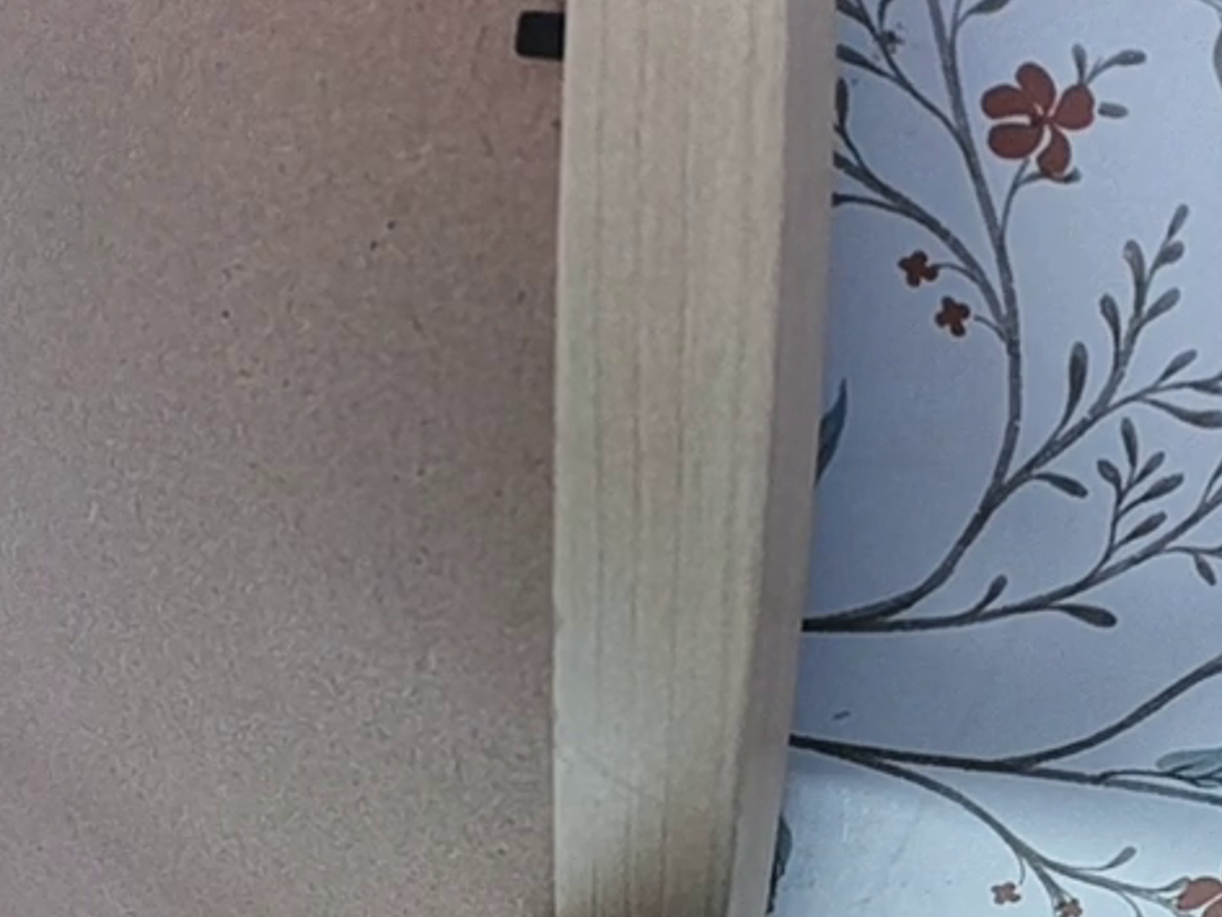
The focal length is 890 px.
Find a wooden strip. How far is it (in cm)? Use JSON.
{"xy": [695, 143], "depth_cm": 6.5}
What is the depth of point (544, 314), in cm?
9.1
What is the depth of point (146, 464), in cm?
11.3
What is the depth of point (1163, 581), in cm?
9.3
